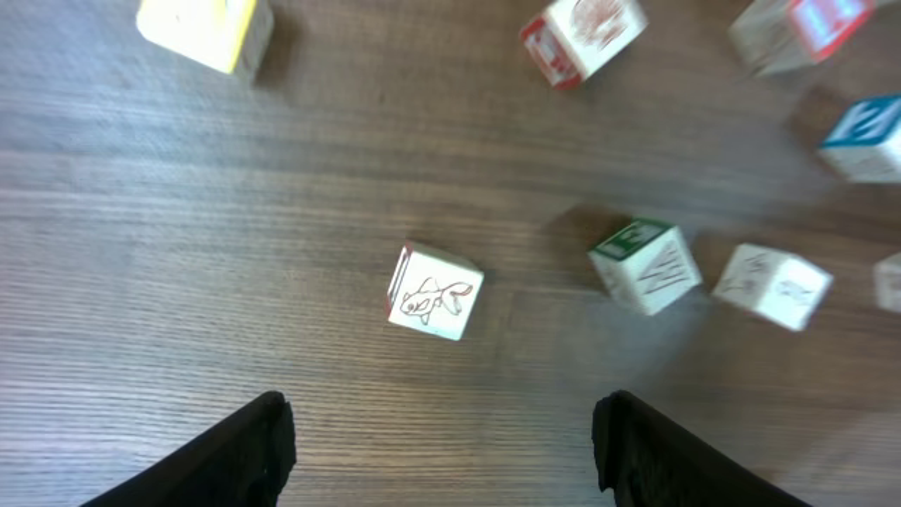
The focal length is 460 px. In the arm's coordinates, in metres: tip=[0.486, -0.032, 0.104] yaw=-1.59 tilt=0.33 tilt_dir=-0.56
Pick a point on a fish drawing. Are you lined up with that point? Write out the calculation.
Fish drawing: pixel (432, 296)
Going straight down, the gripper lands at: (410, 304)
Offset right in the picture ~ 0.009 m
Offset up in the picture ~ 0.003 m
Picture right, in the arm's axes = (cos(yaw), sin(yaw)) = (cos(-1.59), sin(-1.59)) = (-0.019, -1.000)
Picture up, in the arm's axes = (-sin(yaw), cos(yaw)) = (1.000, -0.019)
Move = offset right * picture right + offset up * picture up = 0.009 * (-0.019, -1.000) + 0.003 * (1.000, -0.019) = (0.003, -0.009) m
Target = tip + move = (0.486, -0.032) + (0.003, -0.009) = (0.489, -0.041) m
Length of the move = sqrt(0.003**2 + (-0.009)**2) = 0.009 m
Lined up (within 0.02 m)? 0.009 < 0.02, so yes
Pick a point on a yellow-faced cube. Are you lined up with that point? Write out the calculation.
Yellow-faced cube: pixel (214, 30)
Going straight down, the gripper lands at: (410, 304)
Offset right in the picture ~ -0.064 m
Offset up in the picture ~ 0.095 m
Picture right, in the arm's axes = (cos(yaw), sin(yaw)) = (cos(-1.59), sin(-1.59)) = (-0.019, -1.000)
Picture up, in the arm's axes = (-sin(yaw), cos(yaw)) = (1.000, -0.019)
Move = offset right * picture right + offset up * picture up = -0.064 * (-0.019, -1.000) + 0.095 * (1.000, -0.019) = (0.096, 0.062) m
Target = tip + move = (0.486, -0.032) + (0.096, 0.062) = (0.582, 0.030) m
Length of the move = sqrt(0.096**2 + 0.062**2) = 0.114 m
Lined up (within 0.02 m)? 0.114 >= 0.02, so no
